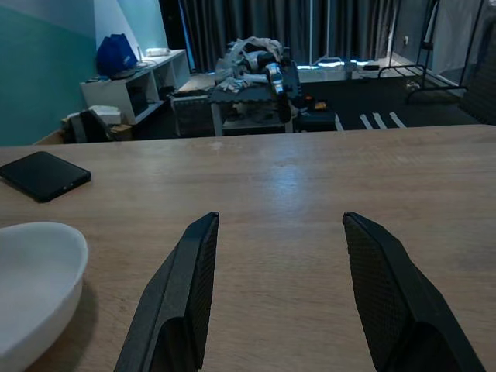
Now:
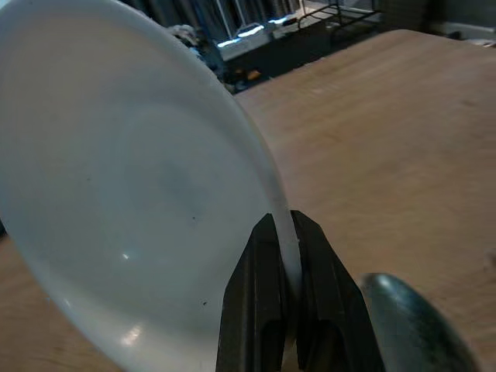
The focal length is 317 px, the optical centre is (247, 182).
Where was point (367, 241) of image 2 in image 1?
hidden
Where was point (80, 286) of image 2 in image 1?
hidden
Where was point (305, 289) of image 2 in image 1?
on the gripper
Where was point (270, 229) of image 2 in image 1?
on the gripper
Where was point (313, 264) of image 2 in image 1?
on the gripper
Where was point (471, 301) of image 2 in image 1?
out of view
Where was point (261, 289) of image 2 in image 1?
on the gripper
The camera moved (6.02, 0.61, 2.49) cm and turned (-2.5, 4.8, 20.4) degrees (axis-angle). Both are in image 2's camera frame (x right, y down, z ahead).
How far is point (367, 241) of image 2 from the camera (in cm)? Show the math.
Match in image 1: hidden, so can't triangulate
Depth: about 19.4 cm
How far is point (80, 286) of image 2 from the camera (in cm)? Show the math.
Match in image 1: hidden, so can't triangulate
Depth: about 15.9 cm
